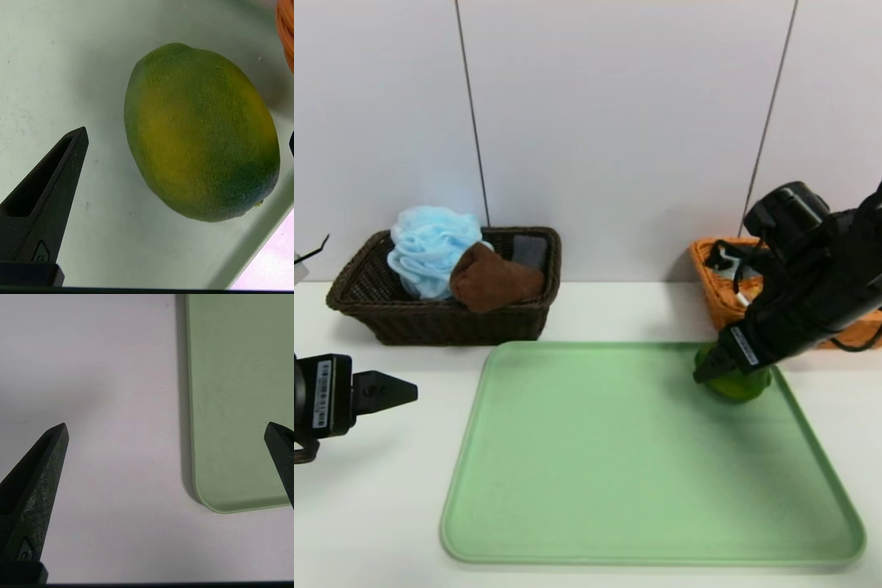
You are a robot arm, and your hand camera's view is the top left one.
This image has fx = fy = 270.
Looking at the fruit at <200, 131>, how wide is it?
roughly 5.9 centimetres
